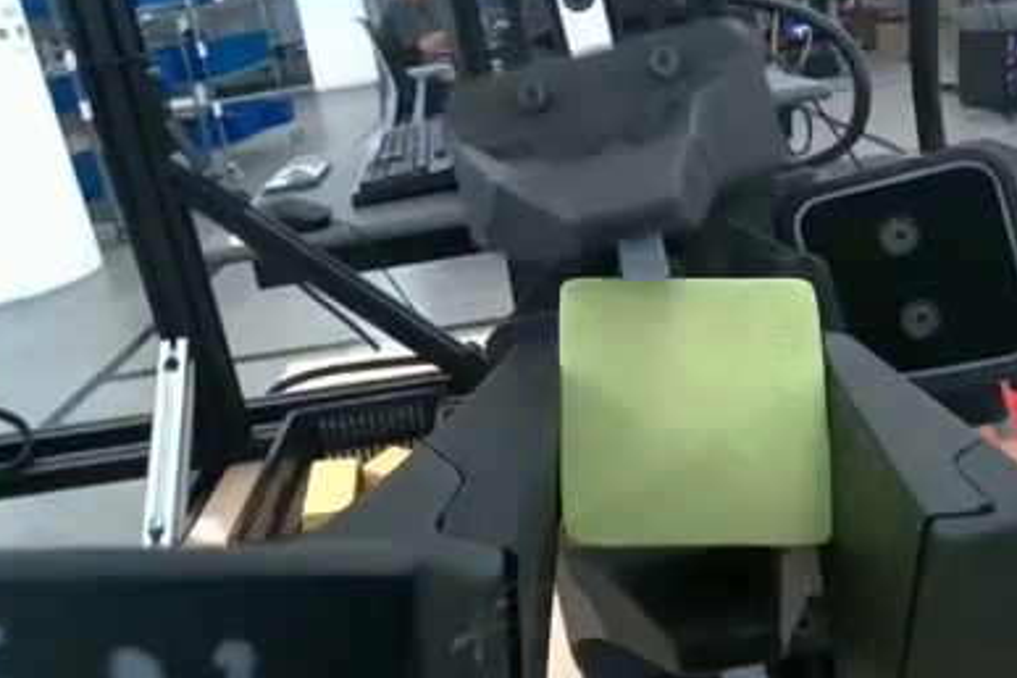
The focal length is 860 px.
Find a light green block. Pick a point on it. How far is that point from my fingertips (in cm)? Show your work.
Where the fingertips would meet: at (655, 380), depth ≈ 10.9 cm
Light green block: at (692, 350), depth ≈ 9.3 cm
Forward = object depth - fingertip depth = 9.3 - 10.9 = -1.6 cm
Right of the fingertips ≈ 0.2 cm
Down from the fingertips ≈ -0.6 cm
Straight-line distance = sqrt(forward^2 + right^2 + down^2) = sqrt((-1.6)^2 + 0.2^2 + (-0.6)^2) = 1.7 cm
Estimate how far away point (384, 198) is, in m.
1.104
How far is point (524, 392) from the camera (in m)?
0.088
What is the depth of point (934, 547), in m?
0.061
